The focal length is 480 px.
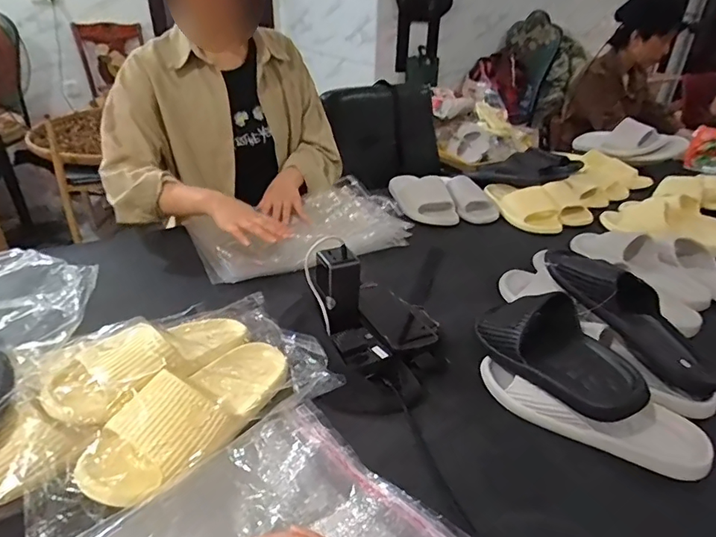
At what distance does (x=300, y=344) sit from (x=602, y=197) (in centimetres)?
100.7

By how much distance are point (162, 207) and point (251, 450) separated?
1.999 feet

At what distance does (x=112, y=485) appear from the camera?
0.46 meters

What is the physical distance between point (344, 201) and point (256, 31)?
0.45 m

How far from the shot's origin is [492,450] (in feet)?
1.74

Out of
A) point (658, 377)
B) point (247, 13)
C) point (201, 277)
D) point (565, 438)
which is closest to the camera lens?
point (565, 438)

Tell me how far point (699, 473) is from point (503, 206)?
74.7 centimetres

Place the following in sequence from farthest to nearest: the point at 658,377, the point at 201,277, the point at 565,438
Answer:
1. the point at 201,277
2. the point at 658,377
3. the point at 565,438

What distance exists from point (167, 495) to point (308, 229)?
0.69 meters

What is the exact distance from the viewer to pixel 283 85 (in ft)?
3.95

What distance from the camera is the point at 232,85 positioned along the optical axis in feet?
3.69

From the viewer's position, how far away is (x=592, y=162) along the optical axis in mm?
1455

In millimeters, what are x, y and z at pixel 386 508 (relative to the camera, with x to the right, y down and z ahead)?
(28, 237, 461)

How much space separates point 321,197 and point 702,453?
0.85 meters

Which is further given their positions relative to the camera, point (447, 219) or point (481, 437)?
point (447, 219)

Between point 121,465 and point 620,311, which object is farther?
point 620,311

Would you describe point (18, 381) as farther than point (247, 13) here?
No

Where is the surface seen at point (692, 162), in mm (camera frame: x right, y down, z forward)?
(1190, -376, 1715)

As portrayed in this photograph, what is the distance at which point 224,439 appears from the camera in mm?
511

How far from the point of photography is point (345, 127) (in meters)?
1.94

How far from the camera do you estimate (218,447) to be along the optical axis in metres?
0.51

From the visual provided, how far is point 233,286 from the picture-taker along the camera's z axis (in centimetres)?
82.9

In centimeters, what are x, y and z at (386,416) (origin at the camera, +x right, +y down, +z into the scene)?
(3.5, 18.4, 58.4)
